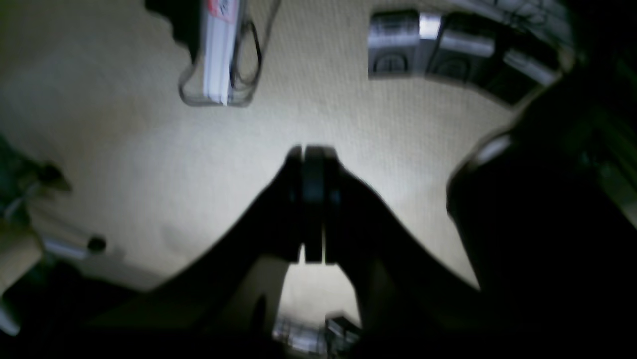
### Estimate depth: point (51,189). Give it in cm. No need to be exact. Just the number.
108

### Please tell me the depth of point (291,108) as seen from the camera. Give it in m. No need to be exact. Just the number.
0.70

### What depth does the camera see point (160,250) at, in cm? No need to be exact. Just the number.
127

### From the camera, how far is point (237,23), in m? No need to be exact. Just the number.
0.54

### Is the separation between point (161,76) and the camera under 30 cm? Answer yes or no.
No

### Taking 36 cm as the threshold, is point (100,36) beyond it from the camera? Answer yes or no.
Yes

